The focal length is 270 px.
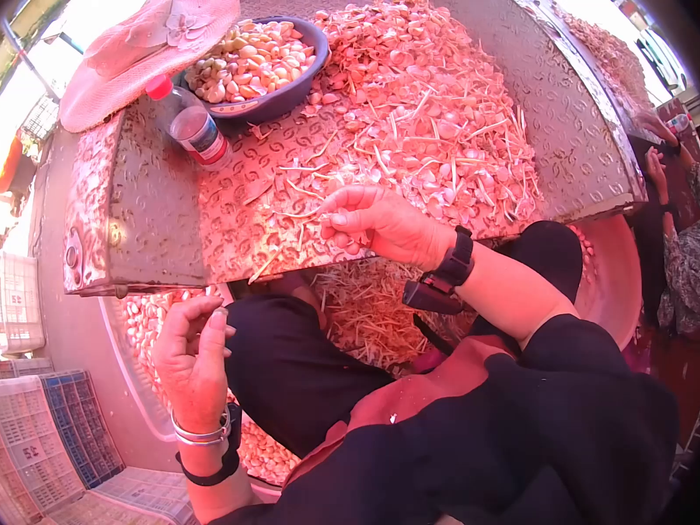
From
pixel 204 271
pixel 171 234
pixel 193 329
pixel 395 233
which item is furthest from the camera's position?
pixel 204 271

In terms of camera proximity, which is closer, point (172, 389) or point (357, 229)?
point (172, 389)

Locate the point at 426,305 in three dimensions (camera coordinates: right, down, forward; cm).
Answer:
(8.9, 4.9, 30.2)

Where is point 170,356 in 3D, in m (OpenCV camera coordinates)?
(-0.136, 0.071, 0.164)

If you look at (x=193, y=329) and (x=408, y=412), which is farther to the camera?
(x=408, y=412)

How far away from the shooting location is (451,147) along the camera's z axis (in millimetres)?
409

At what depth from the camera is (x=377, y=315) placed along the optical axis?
0.703m

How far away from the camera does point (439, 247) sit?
27.8cm

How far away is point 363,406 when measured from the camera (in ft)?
0.945

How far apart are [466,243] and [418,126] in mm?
248

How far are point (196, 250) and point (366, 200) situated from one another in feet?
0.957

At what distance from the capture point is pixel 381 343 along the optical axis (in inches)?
28.00

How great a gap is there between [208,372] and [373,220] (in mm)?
207

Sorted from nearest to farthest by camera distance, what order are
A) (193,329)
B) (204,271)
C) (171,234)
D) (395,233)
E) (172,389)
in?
1. (172,389)
2. (193,329)
3. (395,233)
4. (171,234)
5. (204,271)

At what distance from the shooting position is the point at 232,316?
32.7cm

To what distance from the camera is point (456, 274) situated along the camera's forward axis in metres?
0.279

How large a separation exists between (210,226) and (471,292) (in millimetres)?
410

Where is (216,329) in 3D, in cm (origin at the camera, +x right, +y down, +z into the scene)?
(-10.9, 5.5, 19.8)

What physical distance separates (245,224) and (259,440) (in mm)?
636

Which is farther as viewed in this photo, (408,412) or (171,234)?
(171,234)

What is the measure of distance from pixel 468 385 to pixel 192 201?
0.492m

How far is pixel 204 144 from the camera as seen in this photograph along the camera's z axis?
33.5 centimetres

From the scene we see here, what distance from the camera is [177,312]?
18.0 centimetres
